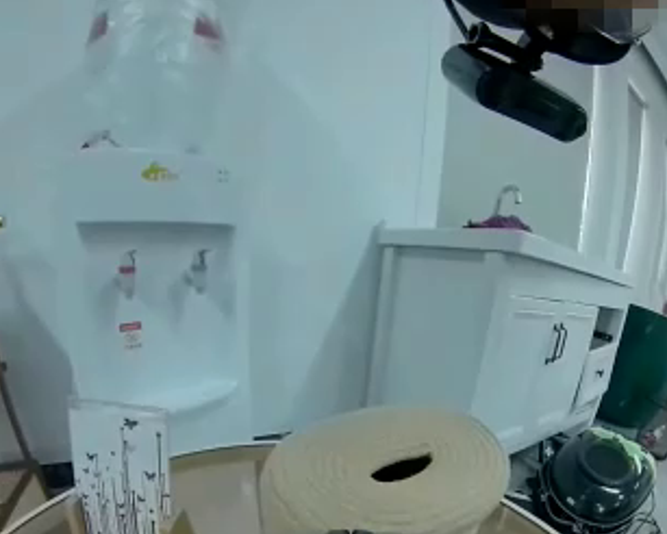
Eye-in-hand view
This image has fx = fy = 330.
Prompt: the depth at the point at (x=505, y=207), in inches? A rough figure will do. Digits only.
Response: 48

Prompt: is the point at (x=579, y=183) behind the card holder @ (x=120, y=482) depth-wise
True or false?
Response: True.

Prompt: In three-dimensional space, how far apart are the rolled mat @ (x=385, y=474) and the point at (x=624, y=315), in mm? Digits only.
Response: 1430

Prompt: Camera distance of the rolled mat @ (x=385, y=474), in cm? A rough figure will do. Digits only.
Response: 22

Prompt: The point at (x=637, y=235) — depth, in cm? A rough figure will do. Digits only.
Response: 224

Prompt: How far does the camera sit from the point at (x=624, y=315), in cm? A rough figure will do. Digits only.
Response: 107

